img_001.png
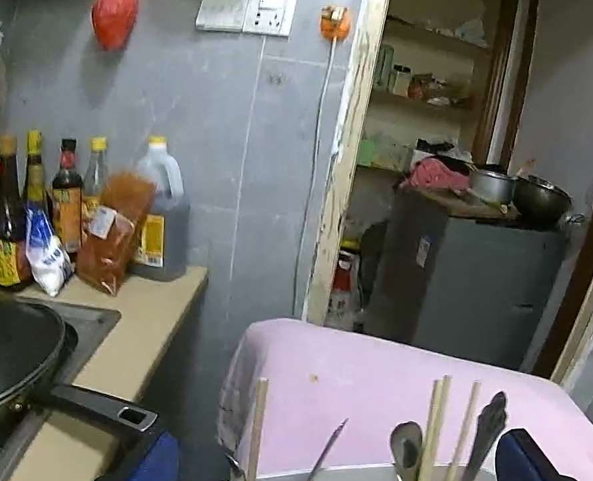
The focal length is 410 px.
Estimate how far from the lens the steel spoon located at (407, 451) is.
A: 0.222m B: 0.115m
A: 0.222m
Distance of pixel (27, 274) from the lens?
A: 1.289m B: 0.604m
B: 0.604m
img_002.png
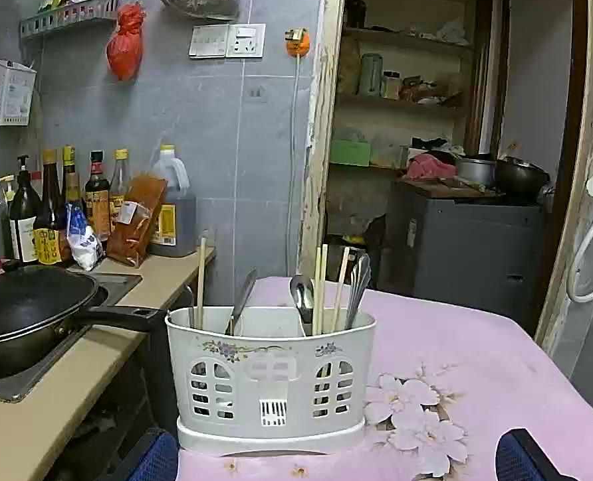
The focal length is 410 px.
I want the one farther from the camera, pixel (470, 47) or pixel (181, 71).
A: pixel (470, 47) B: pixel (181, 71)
A: pixel (470, 47)
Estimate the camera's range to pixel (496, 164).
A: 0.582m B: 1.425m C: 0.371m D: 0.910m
B: 1.425m
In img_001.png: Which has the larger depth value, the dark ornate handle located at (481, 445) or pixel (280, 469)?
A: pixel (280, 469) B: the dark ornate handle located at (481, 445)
A: pixel (280, 469)
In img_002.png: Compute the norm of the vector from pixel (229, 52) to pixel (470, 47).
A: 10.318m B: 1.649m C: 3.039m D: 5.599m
B: 1.649m
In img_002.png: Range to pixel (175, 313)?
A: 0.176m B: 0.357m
B: 0.357m
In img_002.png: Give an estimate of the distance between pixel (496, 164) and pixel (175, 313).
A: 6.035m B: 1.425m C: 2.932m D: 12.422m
B: 1.425m
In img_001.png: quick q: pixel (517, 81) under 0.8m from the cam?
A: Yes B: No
B: No
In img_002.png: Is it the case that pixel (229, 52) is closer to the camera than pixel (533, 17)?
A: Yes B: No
A: Yes
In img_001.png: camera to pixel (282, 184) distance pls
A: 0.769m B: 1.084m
A: 0.769m
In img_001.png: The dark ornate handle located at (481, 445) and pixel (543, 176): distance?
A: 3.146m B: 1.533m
B: 1.533m
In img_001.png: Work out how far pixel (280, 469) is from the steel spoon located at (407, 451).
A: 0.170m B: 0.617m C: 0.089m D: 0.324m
A: 0.170m
